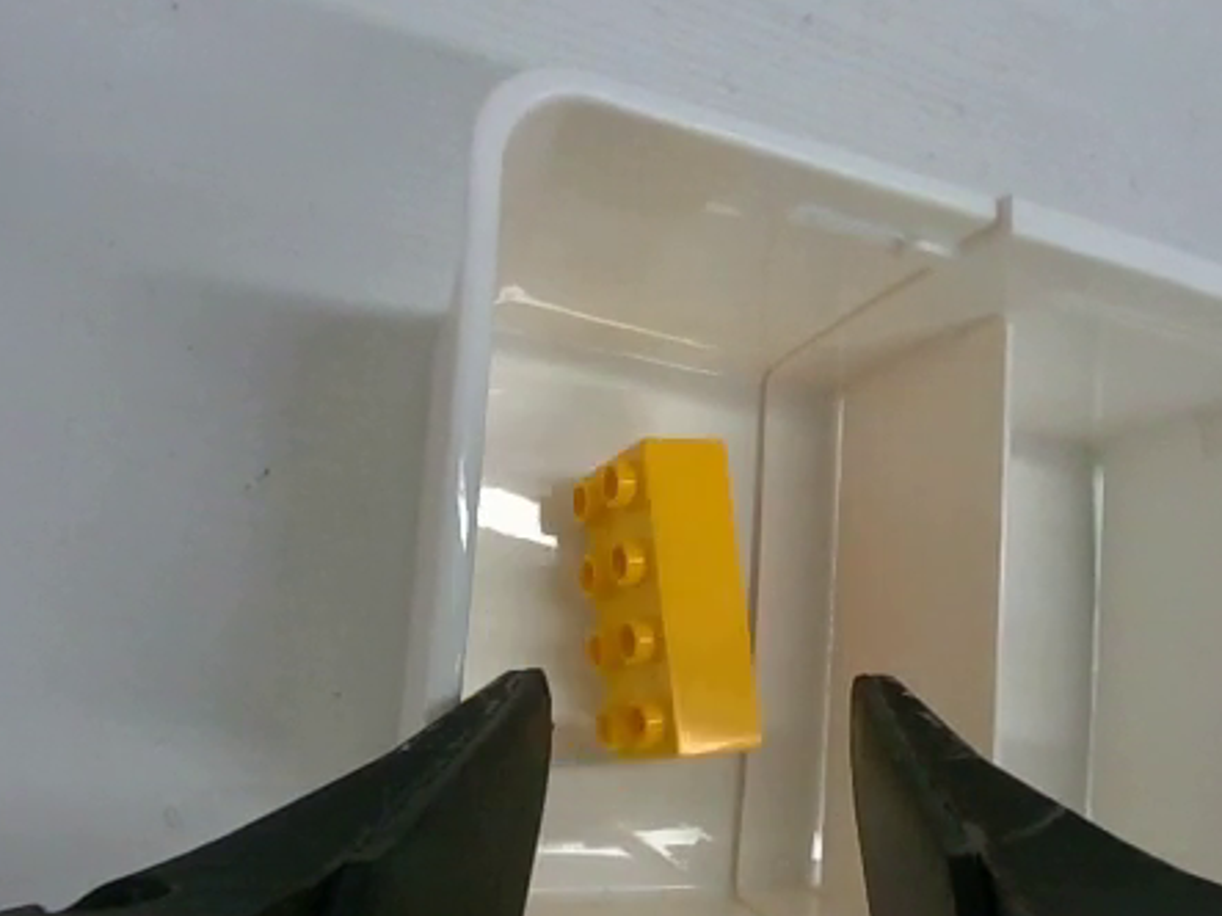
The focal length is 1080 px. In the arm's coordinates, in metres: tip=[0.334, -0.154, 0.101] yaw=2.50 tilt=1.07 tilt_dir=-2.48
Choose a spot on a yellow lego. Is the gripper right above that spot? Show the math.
Yellow lego: pixel (660, 580)
Where the gripper would land: (534, 704)
Gap right in the picture ≈ 0.015 m
Gap up in the picture ≈ 0.024 m
Picture right, in the arm's axes = (cos(yaw), sin(yaw)) = (cos(2.50), sin(2.50)) = (-0.801, 0.598)
Picture up, in the arm's axes = (-sin(yaw), cos(yaw)) = (-0.598, -0.801)
Move = gap right × picture right + gap up × picture up = 0.015 × (-0.801, 0.598) + 0.024 × (-0.598, -0.801) = (-0.026, -0.010) m
New position = tip + move = (0.334, -0.154) + (-0.026, -0.010) = (0.308, -0.164) m
Distance to move = √((-0.026)² + (-0.010)²) = 0.028 m
Lined up (within 0.02 m)? 0.028 ≥ 0.02, so no
